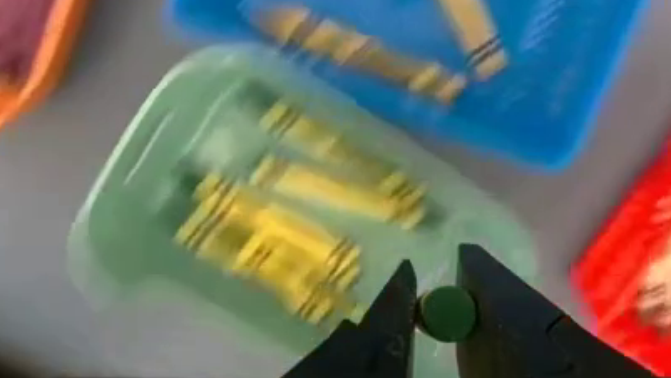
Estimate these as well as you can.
point (609, 106) distance from viewpoint: 24.9 centimetres
point (609, 261) depth (from camera): 24.0 centimetres
3D distance between point (464, 181) and point (609, 261): 7.5 centimetres
depth of point (487, 330): 7.2 centimetres
deeper of point (464, 181) and point (576, 69): point (464, 181)
